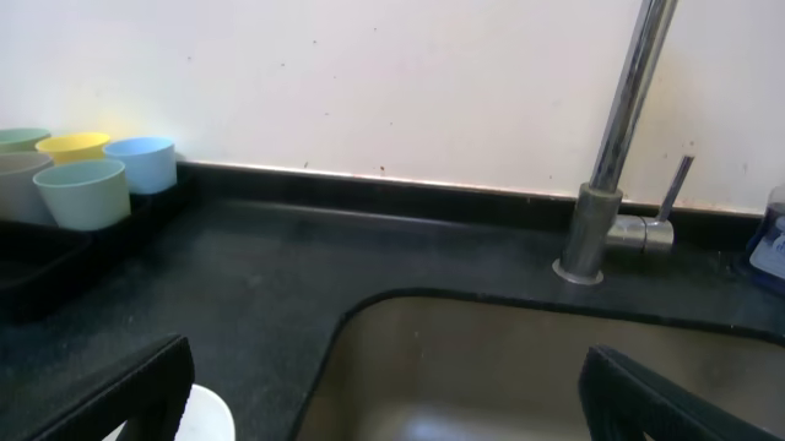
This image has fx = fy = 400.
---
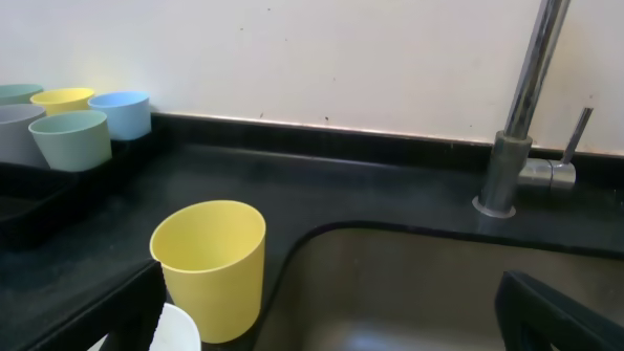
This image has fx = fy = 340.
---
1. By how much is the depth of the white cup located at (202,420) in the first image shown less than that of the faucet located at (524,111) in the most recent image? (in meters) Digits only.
0.108
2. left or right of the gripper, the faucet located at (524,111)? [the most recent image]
right
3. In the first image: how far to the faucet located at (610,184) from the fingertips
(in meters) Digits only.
0.343
